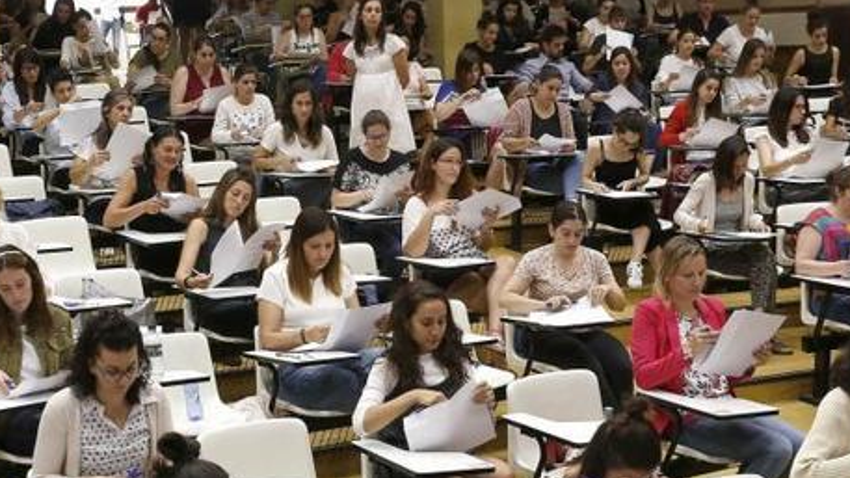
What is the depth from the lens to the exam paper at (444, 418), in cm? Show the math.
Edges: (407, 448), (488, 404)
Real span parallel to the image plane ≈ 28.4 cm
Apparent span = √((488 − 407)² + (448 − 404)²) = 92 px
Focal length ≈ 1780 px
Depth = focal length × real span ÷ apparent span = 1780 × 28.4 ÷ 92 = 549.5 cm
